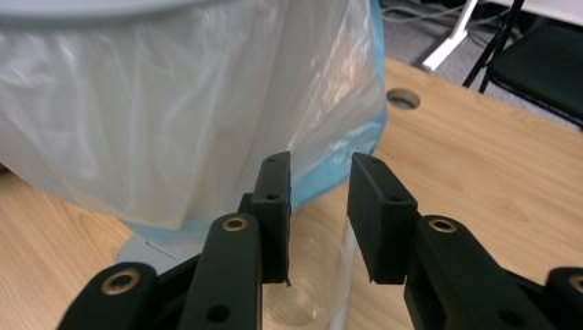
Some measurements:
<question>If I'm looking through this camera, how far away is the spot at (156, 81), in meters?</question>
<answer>~0.090 m</answer>
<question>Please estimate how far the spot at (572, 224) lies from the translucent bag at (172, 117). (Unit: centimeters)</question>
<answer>~40.1 cm</answer>
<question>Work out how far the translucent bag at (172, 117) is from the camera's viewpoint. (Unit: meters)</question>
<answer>~0.099 m</answer>
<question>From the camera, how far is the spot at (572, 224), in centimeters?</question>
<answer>~30.9 cm</answer>
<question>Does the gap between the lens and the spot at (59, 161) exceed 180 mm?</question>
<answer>no</answer>
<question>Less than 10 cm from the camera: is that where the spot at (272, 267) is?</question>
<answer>yes</answer>
